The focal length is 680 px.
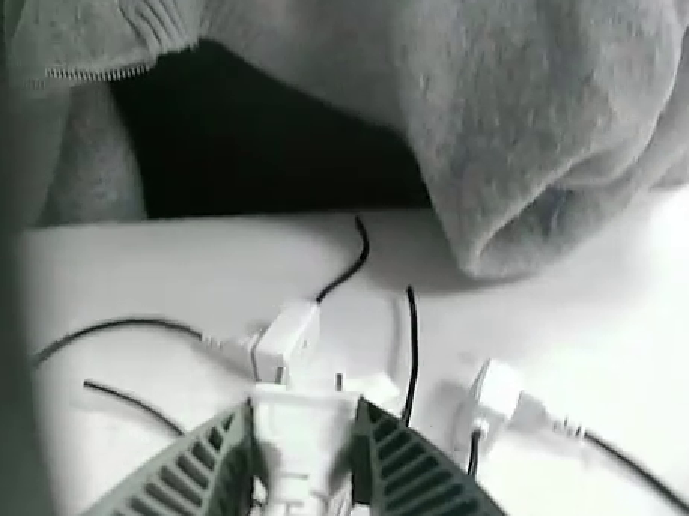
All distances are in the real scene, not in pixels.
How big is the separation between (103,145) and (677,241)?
1.222 feet

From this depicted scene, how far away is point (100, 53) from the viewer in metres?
0.30

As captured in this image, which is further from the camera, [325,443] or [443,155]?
[443,155]

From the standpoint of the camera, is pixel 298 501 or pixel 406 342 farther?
pixel 406 342

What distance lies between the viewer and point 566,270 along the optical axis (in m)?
0.42

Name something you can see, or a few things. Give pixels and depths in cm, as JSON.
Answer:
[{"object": "white two-prong plug", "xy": [298, 456], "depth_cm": 11.7}]

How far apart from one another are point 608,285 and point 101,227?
30.4 centimetres

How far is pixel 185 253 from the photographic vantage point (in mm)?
400

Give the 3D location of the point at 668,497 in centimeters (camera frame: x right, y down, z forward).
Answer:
(14.5, 10.8, 31.6)

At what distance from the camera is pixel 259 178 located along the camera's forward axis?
47.9 cm

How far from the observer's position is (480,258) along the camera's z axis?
1.300 ft

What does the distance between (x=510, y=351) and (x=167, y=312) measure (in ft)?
0.61

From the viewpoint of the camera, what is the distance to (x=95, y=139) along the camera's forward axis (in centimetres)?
43.3

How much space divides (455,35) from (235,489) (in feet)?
0.88

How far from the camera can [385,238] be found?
429mm

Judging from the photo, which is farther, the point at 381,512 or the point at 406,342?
the point at 406,342

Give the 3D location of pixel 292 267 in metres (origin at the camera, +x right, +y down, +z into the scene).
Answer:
(-0.031, 0.005, 0.402)

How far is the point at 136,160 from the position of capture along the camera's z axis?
468 mm
